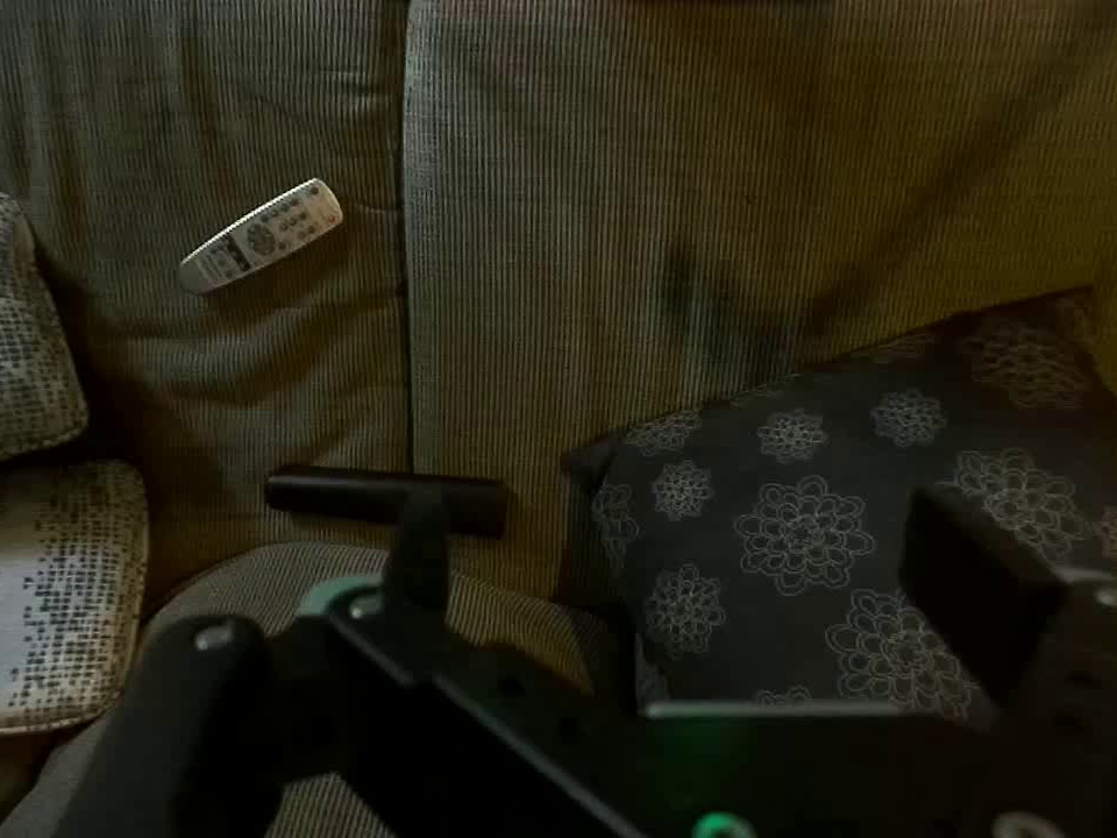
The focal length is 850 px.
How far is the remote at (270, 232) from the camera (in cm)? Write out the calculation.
Real size ≈ 17.1 cm
Endpoints: (181, 281), (334, 198)
Size in pixels = √((334 - 181)² + (281 - 198)²) = 174 px
Depth = focal length · real size / size in pixels = 850 · 17.1 / 174 = 83.5 cm
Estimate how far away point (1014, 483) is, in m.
0.630
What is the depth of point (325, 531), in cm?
87.8
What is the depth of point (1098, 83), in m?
0.665
